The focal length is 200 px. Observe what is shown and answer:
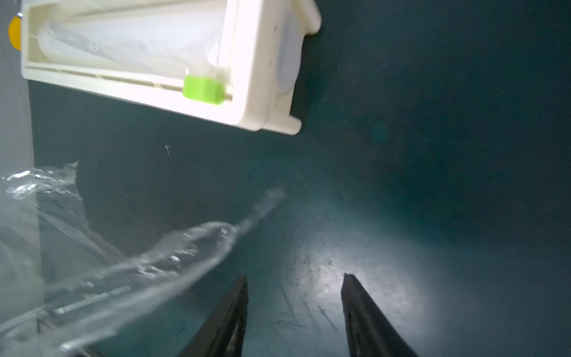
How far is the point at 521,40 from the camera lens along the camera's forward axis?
11.0 cm

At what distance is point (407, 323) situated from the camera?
0.139 m

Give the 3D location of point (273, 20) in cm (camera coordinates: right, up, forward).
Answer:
(-0.6, 7.0, 9.7)

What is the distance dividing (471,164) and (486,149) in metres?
0.011

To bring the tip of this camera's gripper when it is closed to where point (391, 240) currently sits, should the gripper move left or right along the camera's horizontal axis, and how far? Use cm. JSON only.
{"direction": "right", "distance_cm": 6.9}

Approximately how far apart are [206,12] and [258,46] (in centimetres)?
4.9

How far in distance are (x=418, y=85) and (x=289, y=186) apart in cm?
11.4

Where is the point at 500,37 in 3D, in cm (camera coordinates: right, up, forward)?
(12.2, 7.4, 11.3)

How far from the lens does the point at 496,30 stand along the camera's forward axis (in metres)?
0.114

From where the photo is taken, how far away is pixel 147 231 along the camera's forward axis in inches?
10.87

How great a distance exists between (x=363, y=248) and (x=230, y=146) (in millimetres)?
149

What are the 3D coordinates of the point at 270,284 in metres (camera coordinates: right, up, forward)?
(-0.014, -0.094, 0.188)

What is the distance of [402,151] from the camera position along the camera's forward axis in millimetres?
136

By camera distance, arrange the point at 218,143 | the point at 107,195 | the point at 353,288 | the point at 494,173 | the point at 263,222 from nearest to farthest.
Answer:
the point at 353,288
the point at 494,173
the point at 263,222
the point at 218,143
the point at 107,195

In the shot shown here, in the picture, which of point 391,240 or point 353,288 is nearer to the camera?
point 353,288

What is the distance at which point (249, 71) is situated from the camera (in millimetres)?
94

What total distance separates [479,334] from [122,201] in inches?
16.19

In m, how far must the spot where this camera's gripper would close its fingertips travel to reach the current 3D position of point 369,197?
0.085

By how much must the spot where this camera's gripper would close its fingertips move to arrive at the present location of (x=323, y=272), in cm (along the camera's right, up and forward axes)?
(2.6, -2.2, 7.0)

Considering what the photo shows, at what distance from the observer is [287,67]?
0.462 feet

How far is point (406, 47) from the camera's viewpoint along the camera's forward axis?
13.3 centimetres

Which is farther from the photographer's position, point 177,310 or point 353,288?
point 177,310

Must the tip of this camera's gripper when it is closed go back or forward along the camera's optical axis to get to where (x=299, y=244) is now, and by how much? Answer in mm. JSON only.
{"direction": "forward", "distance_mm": 79}

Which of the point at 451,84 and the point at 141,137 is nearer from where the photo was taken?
the point at 451,84

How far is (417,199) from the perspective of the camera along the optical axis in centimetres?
13.4

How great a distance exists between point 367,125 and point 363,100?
17mm

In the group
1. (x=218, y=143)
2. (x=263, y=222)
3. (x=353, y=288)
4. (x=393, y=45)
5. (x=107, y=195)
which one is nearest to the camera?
(x=353, y=288)
